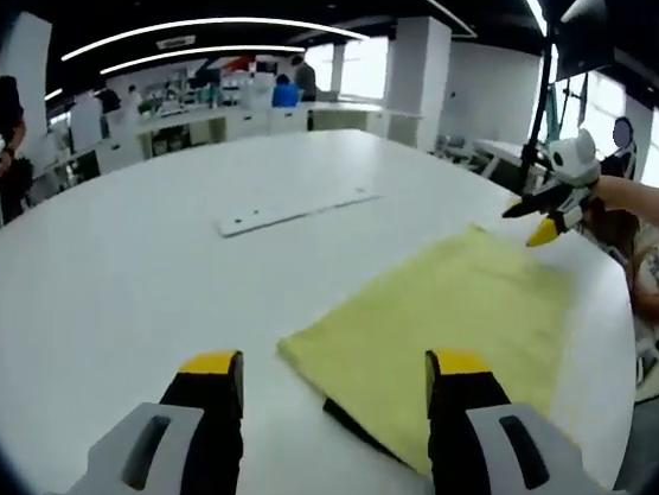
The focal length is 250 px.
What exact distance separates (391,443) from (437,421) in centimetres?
8.3

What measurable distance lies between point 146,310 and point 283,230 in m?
0.204

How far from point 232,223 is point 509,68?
4787mm

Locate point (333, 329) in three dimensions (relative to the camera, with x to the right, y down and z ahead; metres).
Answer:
(0.003, 0.069, 0.205)

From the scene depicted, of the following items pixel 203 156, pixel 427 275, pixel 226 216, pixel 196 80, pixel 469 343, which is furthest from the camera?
pixel 196 80

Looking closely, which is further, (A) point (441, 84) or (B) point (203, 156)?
(A) point (441, 84)

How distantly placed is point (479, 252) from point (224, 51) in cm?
663.9

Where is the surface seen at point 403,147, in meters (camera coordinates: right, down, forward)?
(0.265, -0.358, 0.830)

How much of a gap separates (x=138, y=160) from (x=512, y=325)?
2.389 m

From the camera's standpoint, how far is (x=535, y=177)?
1.423m

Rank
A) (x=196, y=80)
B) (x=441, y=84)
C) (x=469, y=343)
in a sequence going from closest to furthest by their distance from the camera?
1. (x=469, y=343)
2. (x=441, y=84)
3. (x=196, y=80)

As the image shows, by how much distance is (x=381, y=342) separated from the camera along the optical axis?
7.71 inches

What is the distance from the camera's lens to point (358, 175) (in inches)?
21.15

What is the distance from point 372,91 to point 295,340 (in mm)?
5336

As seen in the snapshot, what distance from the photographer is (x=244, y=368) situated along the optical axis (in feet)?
0.568

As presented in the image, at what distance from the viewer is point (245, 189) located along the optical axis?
443mm

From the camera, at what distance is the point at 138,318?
19.1 centimetres

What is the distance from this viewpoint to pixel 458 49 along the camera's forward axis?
306.3 centimetres

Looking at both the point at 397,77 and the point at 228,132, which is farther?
the point at 397,77

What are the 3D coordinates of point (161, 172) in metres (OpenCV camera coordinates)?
(-0.445, -0.198, 0.540)

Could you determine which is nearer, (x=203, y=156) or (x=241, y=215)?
(x=241, y=215)

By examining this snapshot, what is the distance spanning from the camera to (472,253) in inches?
12.29

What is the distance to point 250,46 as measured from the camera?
4425 millimetres
